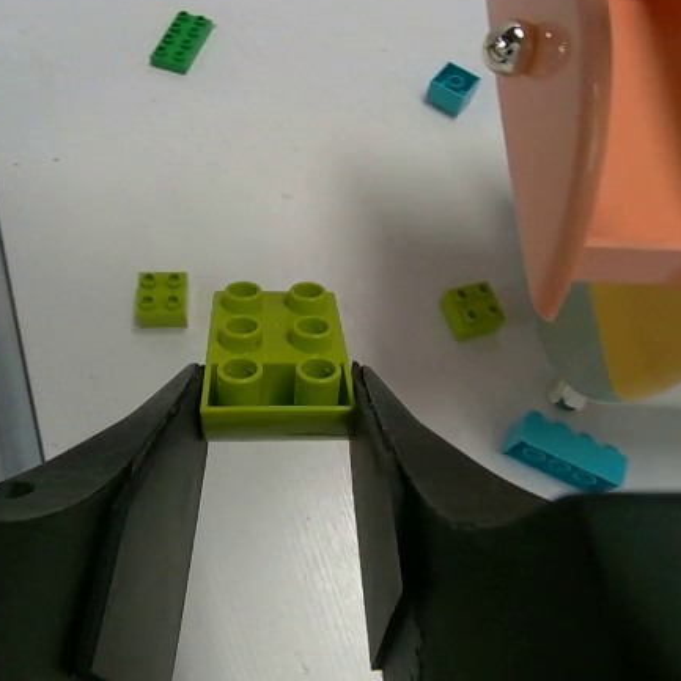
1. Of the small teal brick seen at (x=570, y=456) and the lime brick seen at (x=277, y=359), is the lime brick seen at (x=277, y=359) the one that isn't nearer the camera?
no
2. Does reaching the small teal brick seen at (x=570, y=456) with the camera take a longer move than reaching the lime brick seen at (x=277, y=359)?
yes
